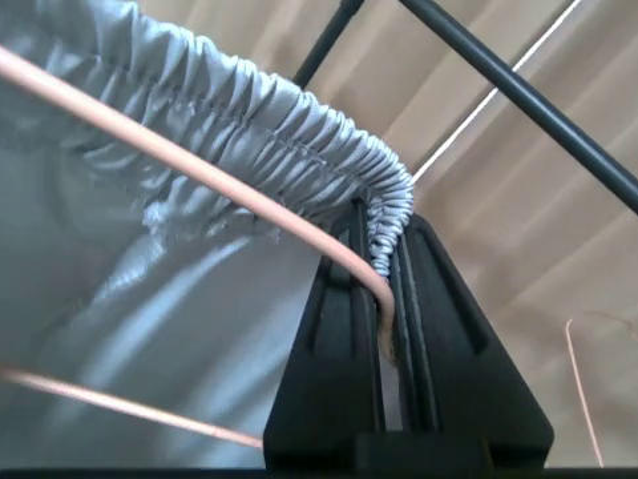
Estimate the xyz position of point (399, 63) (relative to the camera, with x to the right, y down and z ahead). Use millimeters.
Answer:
(117, -255, 614)

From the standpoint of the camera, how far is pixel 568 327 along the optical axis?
0.631 m

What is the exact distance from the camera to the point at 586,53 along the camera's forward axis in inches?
19.74

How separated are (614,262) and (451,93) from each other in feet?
1.083

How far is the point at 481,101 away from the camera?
1.890 ft

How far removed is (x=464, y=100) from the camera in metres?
0.587

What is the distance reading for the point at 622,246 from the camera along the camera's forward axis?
56.0cm

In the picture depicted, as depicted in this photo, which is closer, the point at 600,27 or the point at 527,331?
the point at 600,27

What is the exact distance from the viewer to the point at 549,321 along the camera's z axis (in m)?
0.643

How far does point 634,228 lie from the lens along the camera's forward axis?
0.546 meters

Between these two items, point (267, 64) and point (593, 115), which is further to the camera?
point (267, 64)

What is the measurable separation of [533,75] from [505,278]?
0.985ft

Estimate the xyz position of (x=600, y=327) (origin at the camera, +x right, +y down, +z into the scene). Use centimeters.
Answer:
(41.9, 13.2, 60.7)

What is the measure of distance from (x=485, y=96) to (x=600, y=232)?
247 millimetres

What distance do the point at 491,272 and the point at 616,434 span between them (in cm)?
32.6

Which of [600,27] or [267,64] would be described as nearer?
[600,27]

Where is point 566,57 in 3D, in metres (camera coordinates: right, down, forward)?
(0.312, -0.228, 0.516)

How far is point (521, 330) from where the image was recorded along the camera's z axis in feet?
2.204

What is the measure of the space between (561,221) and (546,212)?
0.079ft

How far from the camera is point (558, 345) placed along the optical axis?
25.48 inches

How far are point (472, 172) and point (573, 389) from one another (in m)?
0.386
